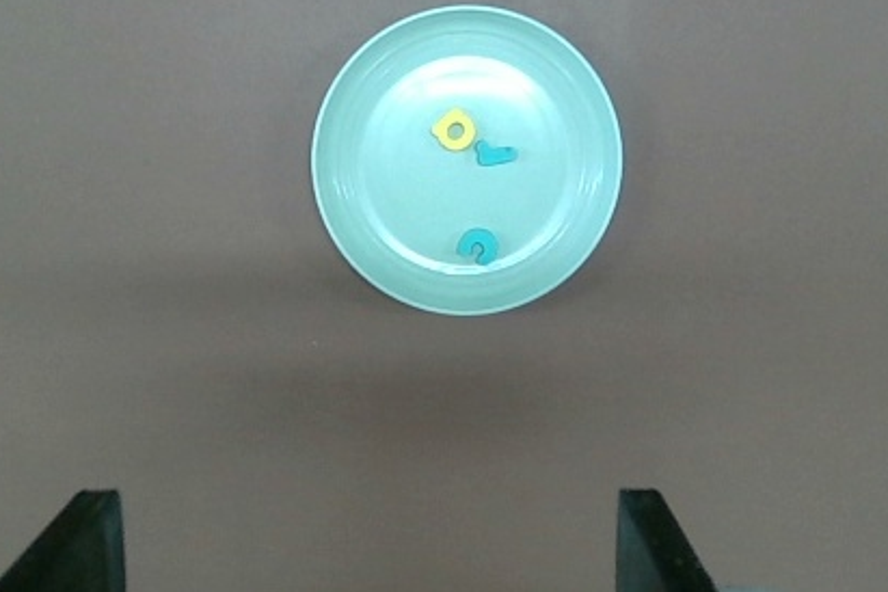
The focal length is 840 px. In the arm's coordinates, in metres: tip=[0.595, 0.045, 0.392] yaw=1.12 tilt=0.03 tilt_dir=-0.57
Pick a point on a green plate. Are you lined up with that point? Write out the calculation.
Green plate: at (465, 132)
Where the gripper would land: (413, 214)
Offset right in the picture: about 0.036 m
Offset up in the picture: about 0.053 m
Picture right, in the arm's axes = (cos(yaw), sin(yaw)) = (cos(1.12), sin(1.12)) = (0.436, 0.900)
Picture up, in the arm's axes = (-sin(yaw), cos(yaw)) = (-0.900, 0.436)
Move = offset right * picture right + offset up * picture up = 0.036 * (0.436, 0.900) + 0.053 * (-0.900, 0.436) = (-0.032, 0.056) m
Target = tip + move = (0.595, 0.045) + (-0.032, 0.056) = (0.563, 0.101) m
Length of the move = sqrt((-0.032)^2 + 0.056^2) = 0.064 m
Lined up (within 0.02 m)? 0.064 >= 0.02, so no
